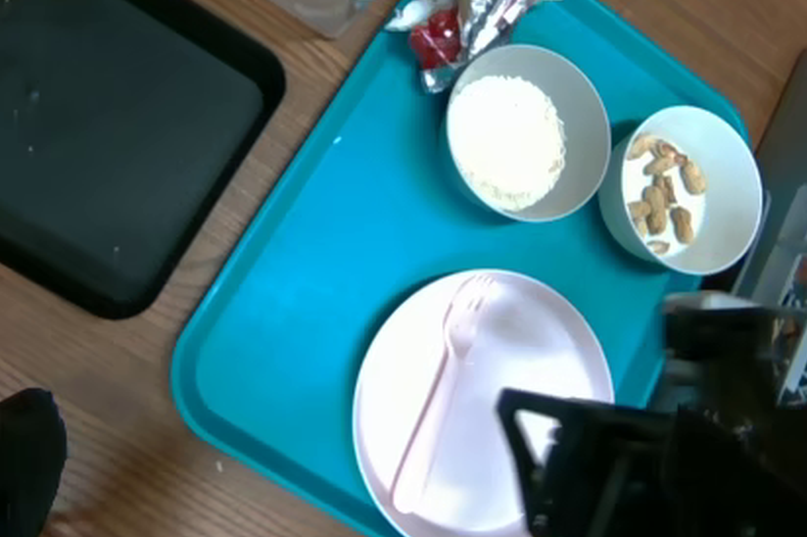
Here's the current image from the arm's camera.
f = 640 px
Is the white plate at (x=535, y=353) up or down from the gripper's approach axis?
Down.
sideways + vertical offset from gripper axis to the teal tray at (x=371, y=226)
0.3 centimetres right and 13.5 centimetres down.
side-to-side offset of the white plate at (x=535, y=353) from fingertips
11.8 centimetres right.
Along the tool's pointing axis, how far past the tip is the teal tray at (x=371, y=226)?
31.1 centimetres.
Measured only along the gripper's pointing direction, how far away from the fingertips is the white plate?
27.9 centimetres.
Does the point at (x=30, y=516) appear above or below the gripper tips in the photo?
Below.
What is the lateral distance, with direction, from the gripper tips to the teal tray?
0.3 centimetres right.
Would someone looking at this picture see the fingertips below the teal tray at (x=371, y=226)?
Yes.
